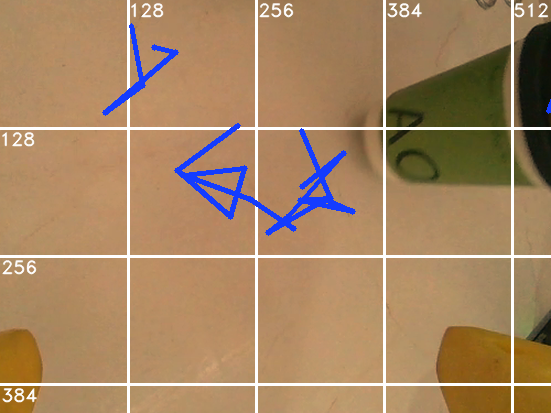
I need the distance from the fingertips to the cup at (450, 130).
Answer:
Something like 0.20 m.
